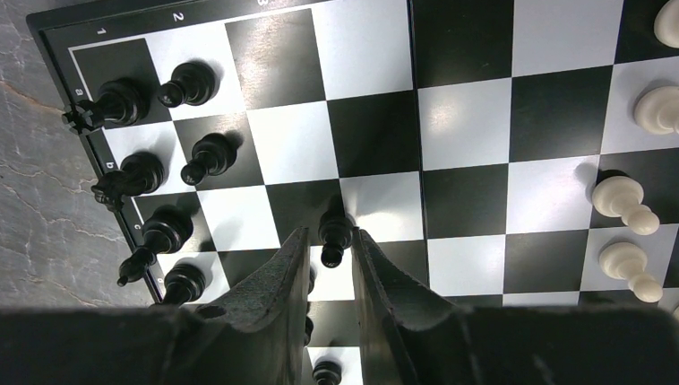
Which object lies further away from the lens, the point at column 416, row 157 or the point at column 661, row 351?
the point at column 416, row 157

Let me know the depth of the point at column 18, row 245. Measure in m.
around 0.219m

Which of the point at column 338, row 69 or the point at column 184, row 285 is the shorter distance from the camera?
the point at column 338, row 69

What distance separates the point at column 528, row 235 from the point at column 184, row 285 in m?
around 0.154m

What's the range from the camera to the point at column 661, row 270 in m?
around 0.158m

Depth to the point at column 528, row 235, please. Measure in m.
around 0.158m

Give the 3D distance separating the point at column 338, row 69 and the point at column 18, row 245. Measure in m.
around 0.215m

